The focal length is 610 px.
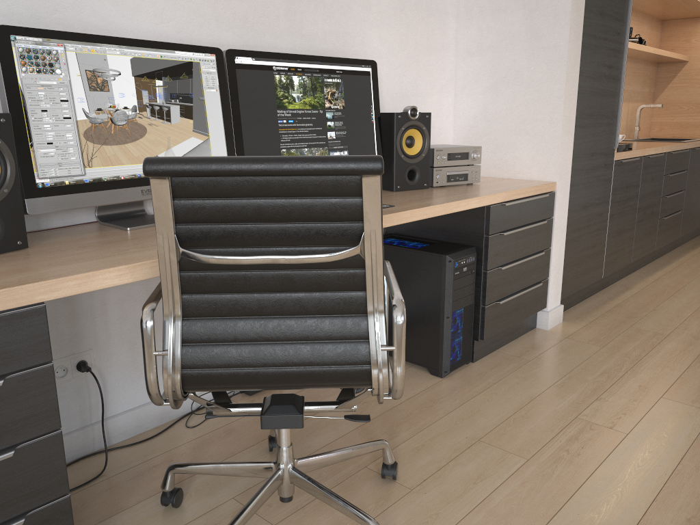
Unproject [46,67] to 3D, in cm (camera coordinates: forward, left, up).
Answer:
(155, 78, 50)

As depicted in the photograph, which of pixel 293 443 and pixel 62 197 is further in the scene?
pixel 293 443

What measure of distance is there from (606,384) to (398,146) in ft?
4.23

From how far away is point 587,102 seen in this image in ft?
9.97

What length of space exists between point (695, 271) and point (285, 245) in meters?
3.88

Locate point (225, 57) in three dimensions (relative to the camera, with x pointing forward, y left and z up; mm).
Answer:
(2018, 413, 684)

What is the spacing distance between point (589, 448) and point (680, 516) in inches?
14.3

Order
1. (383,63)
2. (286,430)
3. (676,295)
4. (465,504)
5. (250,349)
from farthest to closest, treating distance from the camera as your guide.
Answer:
(676,295), (383,63), (465,504), (286,430), (250,349)

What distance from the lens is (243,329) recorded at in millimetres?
1367

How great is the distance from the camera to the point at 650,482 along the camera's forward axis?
1.80 m

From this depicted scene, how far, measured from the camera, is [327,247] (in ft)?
4.27

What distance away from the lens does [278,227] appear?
4.16 feet

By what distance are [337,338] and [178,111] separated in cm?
95

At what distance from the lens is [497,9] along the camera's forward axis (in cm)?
297

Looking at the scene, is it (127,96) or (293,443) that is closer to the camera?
(127,96)

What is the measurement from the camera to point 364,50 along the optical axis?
2648 millimetres

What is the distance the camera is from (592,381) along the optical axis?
2491mm

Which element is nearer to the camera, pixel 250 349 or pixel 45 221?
pixel 250 349

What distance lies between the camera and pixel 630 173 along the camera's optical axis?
3.68 m

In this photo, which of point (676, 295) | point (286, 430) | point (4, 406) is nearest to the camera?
point (4, 406)

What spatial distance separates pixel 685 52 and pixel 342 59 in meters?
4.38

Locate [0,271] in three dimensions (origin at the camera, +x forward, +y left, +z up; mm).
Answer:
(1282, 739, -20)

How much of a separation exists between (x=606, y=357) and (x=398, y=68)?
1630mm
